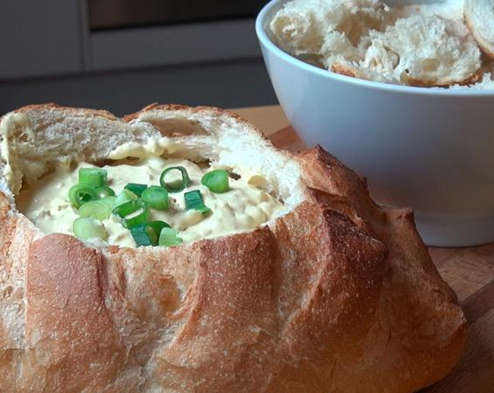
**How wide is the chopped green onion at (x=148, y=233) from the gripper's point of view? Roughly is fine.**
1 cm wide.

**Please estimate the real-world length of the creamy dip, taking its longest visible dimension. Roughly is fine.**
12 cm or so.

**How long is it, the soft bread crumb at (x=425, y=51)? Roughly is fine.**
It measures roughly 6 cm.

